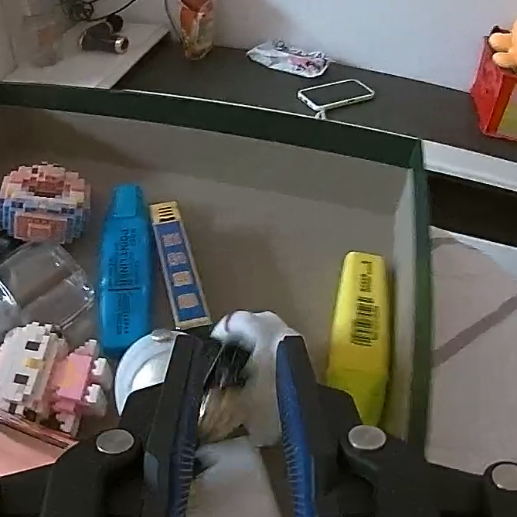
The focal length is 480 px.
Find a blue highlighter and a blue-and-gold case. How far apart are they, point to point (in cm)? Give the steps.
Blue highlighter: at (122, 275), depth ≈ 21.8 cm
Blue-and-gold case: at (180, 275), depth ≈ 21.2 cm
Gap across the image ≈ 2.8 cm
Depth gap = 21.8 − 21.2 = 0.6 cm
Straight-line distance = √(gap across the image² + depth gap²) = √(2.8² + 0.6²) = 2.9 cm
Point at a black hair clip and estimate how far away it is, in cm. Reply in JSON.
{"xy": [226, 373], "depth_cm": 15.5}
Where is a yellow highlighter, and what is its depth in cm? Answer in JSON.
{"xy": [362, 321], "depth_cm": 20.2}
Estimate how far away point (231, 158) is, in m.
0.271
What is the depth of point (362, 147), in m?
0.246
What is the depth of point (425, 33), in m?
0.989
